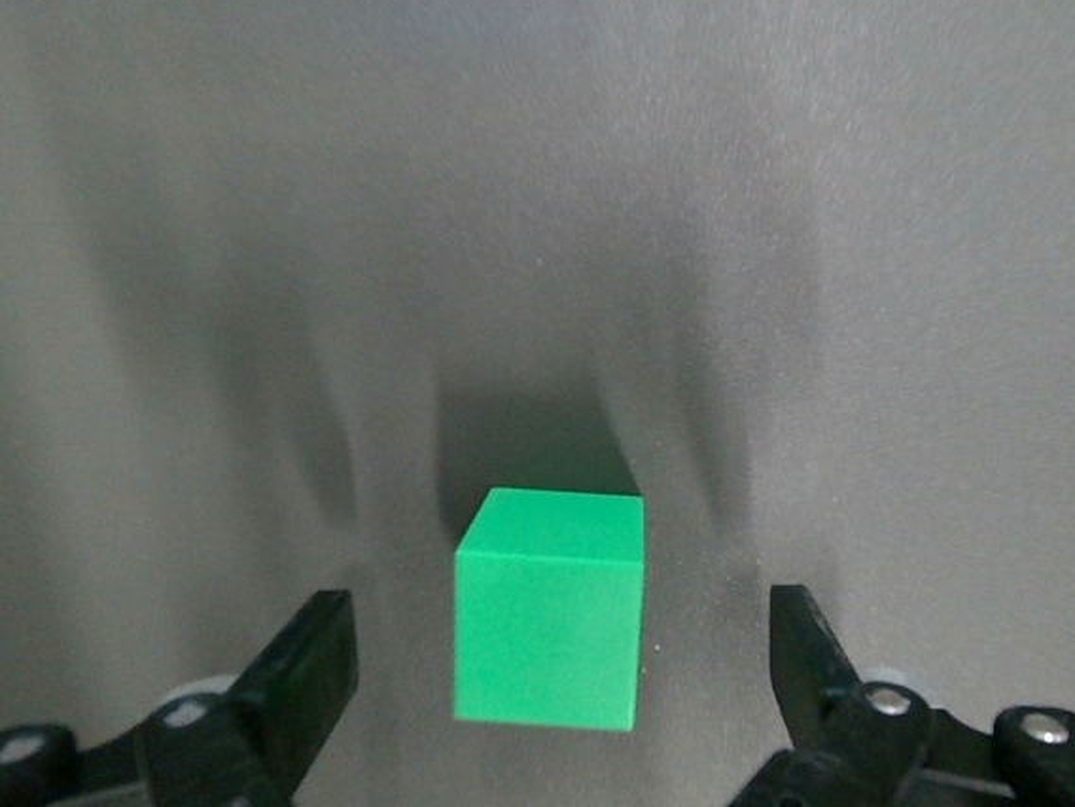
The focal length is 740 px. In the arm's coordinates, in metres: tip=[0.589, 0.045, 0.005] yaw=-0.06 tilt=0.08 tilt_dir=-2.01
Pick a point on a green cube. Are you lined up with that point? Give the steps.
Green cube: pixel (549, 561)
Going straight down, the gripper lands at: (565, 638)
Offset right in the image: about 0.000 m
Offset up in the image: about 0.029 m
Image right, in the arm's axes = (cos(yaw), sin(yaw)) = (cos(-0.06), sin(-0.06)) = (0.998, -0.060)
Image up, in the arm's axes = (-sin(yaw), cos(yaw)) = (0.060, 0.998)
Move = offset right * image right + offset up * image up = 0.000 * (0.998, -0.060) + 0.029 * (0.060, 0.998) = (0.002, 0.029) m
Goal = tip + move = (0.589, 0.045) + (0.002, 0.029) = (0.591, 0.074) m
Length of the move = sqrt(0.002^2 + 0.029^2) = 0.029 m
Lined up (within 0.02 m)? 0.029 >= 0.02, so no
